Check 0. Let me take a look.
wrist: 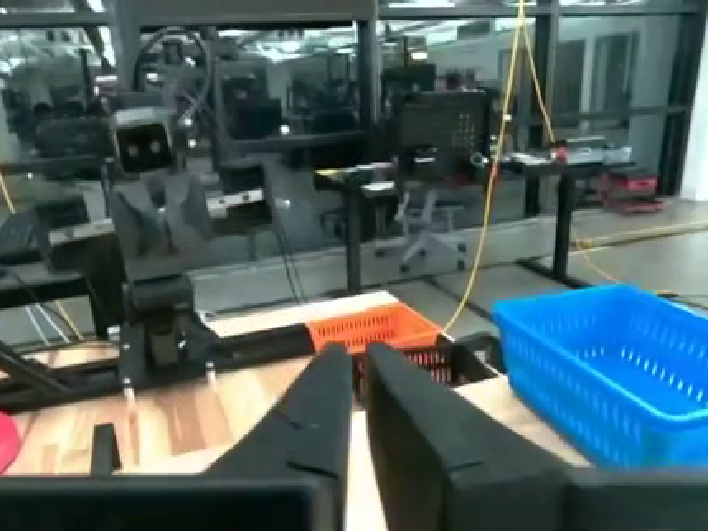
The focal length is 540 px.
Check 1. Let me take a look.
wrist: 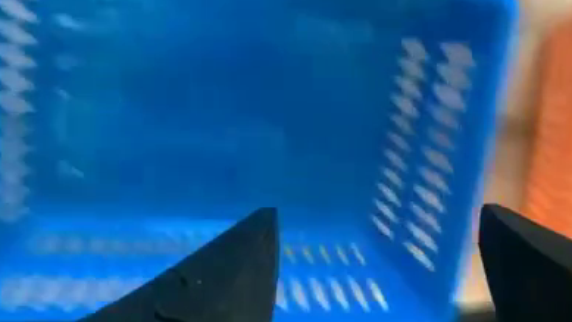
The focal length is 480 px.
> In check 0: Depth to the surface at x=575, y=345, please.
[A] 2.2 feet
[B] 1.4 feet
B
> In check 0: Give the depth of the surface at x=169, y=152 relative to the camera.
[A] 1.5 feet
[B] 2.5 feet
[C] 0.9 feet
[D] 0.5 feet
A
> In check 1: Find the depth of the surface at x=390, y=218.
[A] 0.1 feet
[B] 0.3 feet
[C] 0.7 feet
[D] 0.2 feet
C
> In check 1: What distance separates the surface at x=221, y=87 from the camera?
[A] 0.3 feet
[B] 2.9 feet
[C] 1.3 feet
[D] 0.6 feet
D
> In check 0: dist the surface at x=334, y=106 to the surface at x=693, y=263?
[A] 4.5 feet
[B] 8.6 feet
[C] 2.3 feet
B
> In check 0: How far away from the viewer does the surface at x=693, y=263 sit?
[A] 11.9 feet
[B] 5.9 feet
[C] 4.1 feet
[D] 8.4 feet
A
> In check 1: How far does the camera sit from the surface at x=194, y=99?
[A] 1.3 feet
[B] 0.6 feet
B
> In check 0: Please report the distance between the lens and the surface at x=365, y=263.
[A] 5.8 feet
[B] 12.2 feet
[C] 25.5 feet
B
